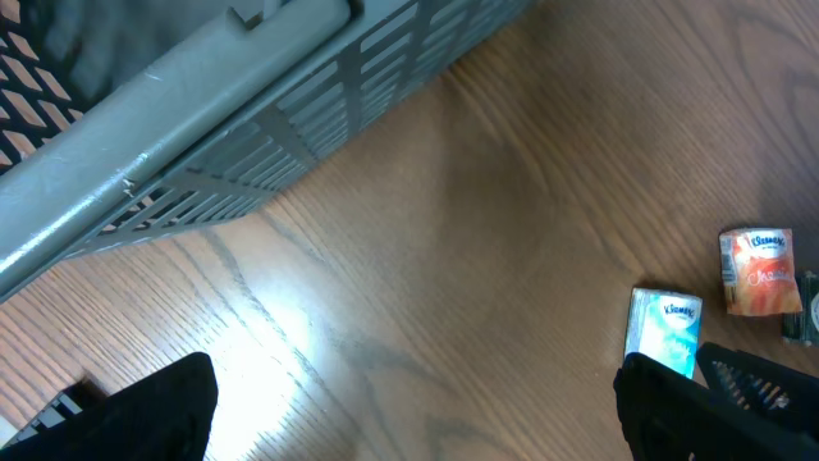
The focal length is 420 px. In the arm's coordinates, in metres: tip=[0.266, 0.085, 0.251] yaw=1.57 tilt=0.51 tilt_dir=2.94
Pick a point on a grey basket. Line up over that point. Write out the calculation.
Grey basket: pixel (143, 191)
Going straight down, the gripper lands at: (377, 284)
Offset right in the picture ~ -0.076 m
Offset up in the picture ~ 0.046 m
Picture right, in the arm's axes = (cos(yaw), sin(yaw)) = (cos(1.57), sin(1.57)) = (0.001, 1.000)
Picture up, in the arm's axes = (-sin(yaw), cos(yaw)) = (-1.000, 0.001)
Move = offset right * picture right + offset up * picture up = -0.076 * (0.001, 1.000) + 0.046 * (-1.000, 0.001) = (-0.046, -0.076) m
Goal = tip + move = (0.266, 0.085) + (-0.046, -0.076) = (0.220, 0.009) m
Length of the move = sqrt((-0.046)**2 + (-0.076)**2) = 0.089 m
Lined up already (within 0.02 m)? 0.089 >= 0.02, so no
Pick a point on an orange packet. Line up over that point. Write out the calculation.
Orange packet: pixel (758, 249)
Going straight down, the gripper lands at: (377, 284)
Offset right in the picture ~ 0.326 m
Offset up in the picture ~ 0.034 m
Picture right, in the arm's axes = (cos(yaw), sin(yaw)) = (cos(1.57), sin(1.57)) = (0.001, 1.000)
Picture up, in the arm's axes = (-sin(yaw), cos(yaw)) = (-1.000, 0.001)
Move = offset right * picture right + offset up * picture up = 0.326 * (0.001, 1.000) + 0.034 * (-1.000, 0.001) = (-0.034, 0.326) m
Goal = tip + move = (0.266, 0.085) + (-0.034, 0.326) = (0.232, 0.411) m
Length of the move = sqrt((-0.034)**2 + 0.326**2) = 0.328 m
Lined up already (within 0.02 m)? 0.328 >= 0.02, so no
